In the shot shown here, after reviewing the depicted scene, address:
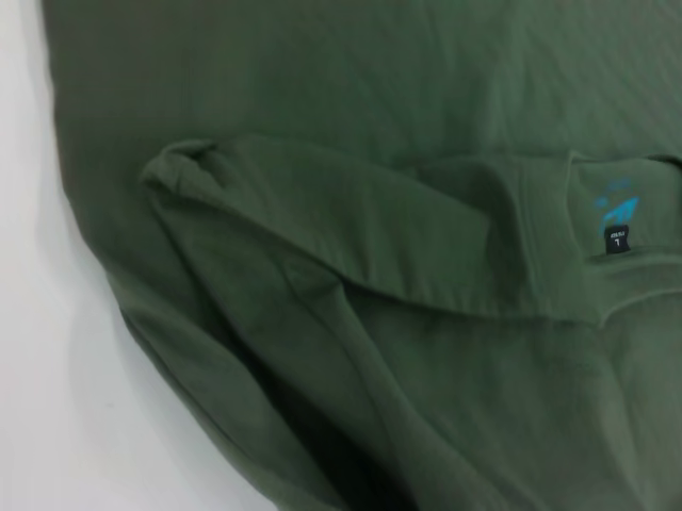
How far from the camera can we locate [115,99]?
0.246 meters

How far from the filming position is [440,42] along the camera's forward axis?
345 mm

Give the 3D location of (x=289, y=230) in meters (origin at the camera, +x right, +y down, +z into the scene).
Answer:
(-0.018, -0.011, 0.254)

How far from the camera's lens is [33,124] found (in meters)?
0.228

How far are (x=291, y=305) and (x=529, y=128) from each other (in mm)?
184

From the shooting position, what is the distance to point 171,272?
230 millimetres

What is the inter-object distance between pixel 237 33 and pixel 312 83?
0.039 m

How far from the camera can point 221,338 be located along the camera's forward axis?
0.761 feet

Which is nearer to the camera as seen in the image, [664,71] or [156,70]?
[156,70]

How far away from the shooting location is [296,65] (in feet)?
0.963

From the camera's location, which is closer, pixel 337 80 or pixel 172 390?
pixel 172 390

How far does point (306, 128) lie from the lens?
28.3 centimetres

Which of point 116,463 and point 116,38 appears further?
point 116,38

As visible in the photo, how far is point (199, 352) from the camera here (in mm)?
220

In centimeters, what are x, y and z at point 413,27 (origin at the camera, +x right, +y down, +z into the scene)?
(4.1, -12.1, 34.0)

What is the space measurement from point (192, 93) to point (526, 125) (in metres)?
0.184

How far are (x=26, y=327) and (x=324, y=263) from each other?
109 millimetres

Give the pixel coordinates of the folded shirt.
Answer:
(352,234)
